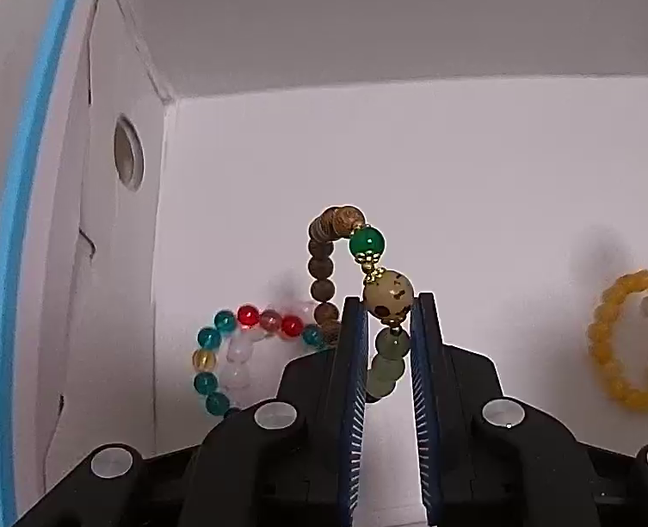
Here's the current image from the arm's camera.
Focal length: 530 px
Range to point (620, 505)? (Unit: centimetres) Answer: It's roughly 6.3 cm from the lens.
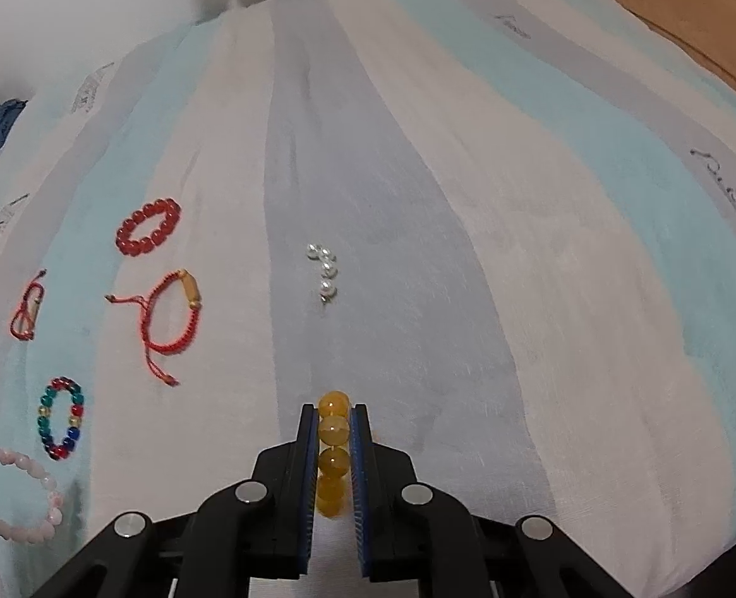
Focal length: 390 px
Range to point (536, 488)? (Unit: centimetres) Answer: It's roughly 18.1 cm from the lens.
